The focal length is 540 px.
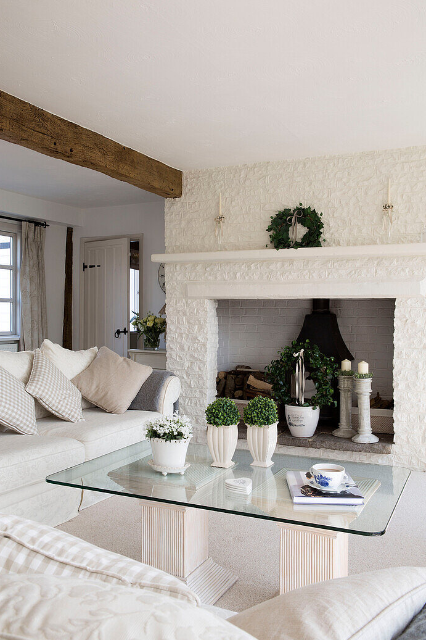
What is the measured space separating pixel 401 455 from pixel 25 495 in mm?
2973

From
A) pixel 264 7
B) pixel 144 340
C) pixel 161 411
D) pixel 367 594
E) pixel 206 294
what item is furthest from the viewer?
pixel 144 340

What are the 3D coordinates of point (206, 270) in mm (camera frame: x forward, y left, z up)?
(5146, 65, 470)

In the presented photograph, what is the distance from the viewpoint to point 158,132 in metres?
4.08

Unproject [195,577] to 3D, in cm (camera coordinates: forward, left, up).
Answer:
(239, 8, -114)

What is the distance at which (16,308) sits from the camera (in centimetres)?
699

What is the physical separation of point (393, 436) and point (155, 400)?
2.13 m

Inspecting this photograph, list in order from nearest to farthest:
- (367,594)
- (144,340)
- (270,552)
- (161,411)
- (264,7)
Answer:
(367,594) < (264,7) < (270,552) < (161,411) < (144,340)

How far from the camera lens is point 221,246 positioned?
5.10 metres

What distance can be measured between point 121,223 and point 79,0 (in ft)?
15.7

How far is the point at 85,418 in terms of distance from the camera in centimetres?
377

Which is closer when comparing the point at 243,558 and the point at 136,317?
the point at 243,558

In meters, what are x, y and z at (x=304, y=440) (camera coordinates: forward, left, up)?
(4.56, -0.77, -1.02)

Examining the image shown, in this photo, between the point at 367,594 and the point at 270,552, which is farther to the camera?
the point at 270,552

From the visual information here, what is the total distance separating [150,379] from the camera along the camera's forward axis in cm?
424

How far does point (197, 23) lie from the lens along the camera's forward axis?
2500mm

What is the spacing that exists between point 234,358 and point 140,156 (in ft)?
7.55

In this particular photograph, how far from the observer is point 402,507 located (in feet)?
11.5

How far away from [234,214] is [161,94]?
1.83 metres

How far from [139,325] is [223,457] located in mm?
3837

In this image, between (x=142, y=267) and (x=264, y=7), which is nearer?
(x=264, y=7)

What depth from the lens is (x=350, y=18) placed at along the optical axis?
245cm

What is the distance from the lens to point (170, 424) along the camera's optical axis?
2.54 m
